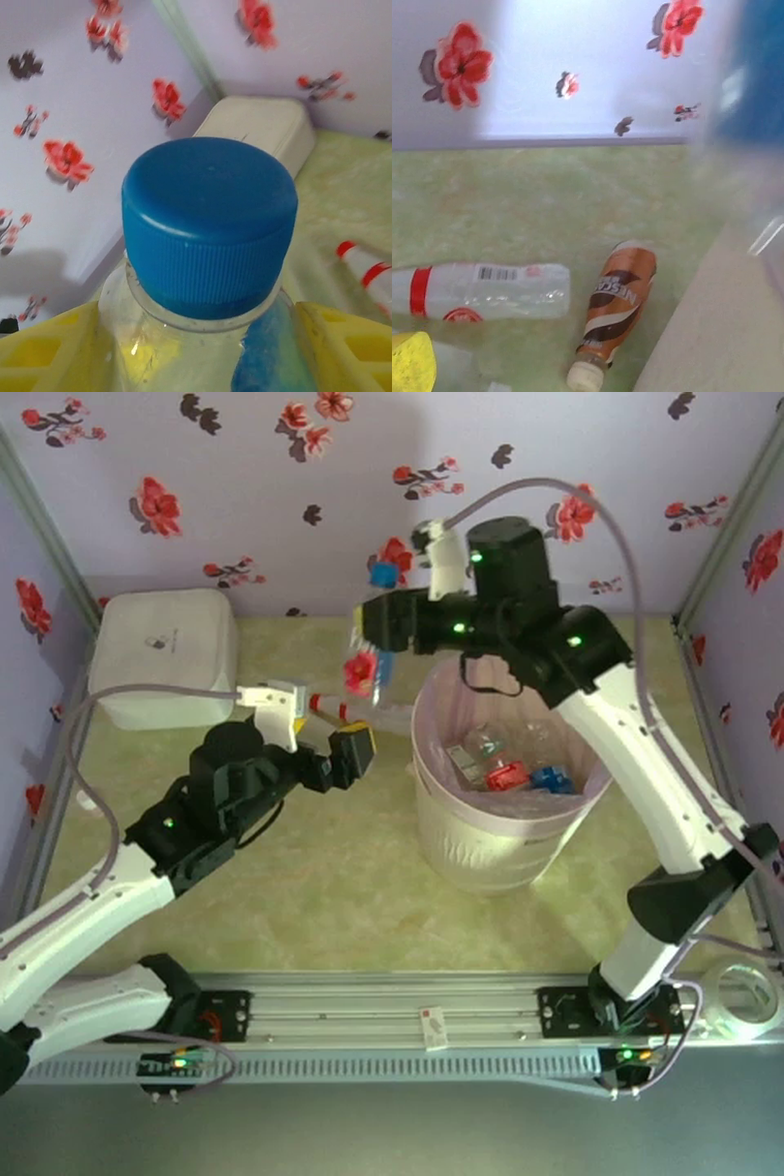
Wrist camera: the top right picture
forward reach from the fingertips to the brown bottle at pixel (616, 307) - 23.2 cm
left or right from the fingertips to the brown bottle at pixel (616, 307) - left
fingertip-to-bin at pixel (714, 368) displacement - right: 4.4 cm, down: 11.9 cm, forward: 8.5 cm
